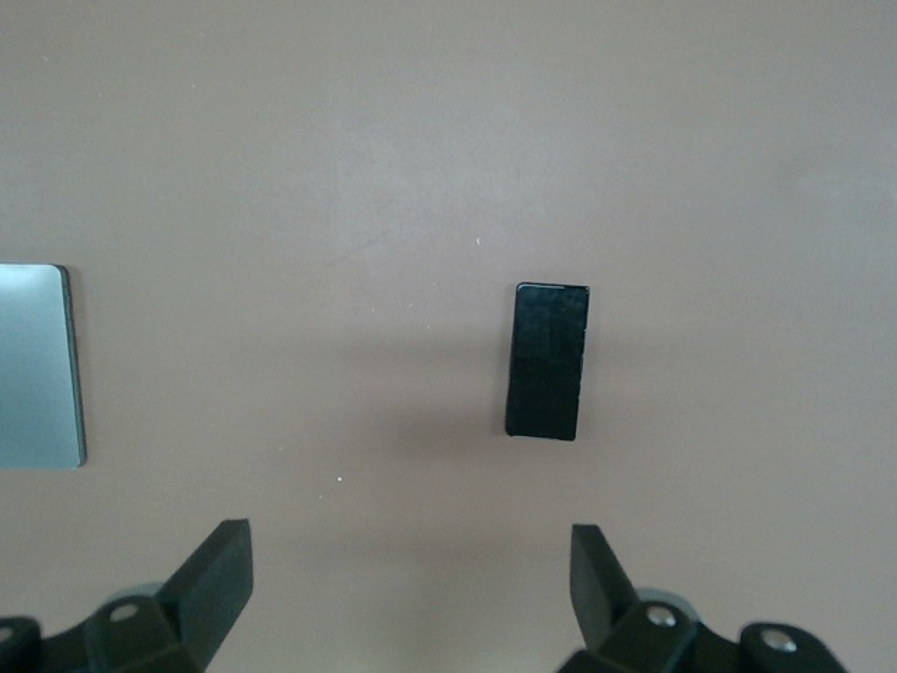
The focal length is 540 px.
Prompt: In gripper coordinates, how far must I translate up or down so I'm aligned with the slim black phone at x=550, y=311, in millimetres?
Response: 42 mm up

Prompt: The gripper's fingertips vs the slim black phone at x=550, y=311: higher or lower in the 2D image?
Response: lower

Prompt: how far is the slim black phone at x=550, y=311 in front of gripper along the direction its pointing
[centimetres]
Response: ~38.1 cm

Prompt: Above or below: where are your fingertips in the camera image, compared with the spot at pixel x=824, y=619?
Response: above

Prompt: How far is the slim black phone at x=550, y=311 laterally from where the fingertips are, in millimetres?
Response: 112 mm right

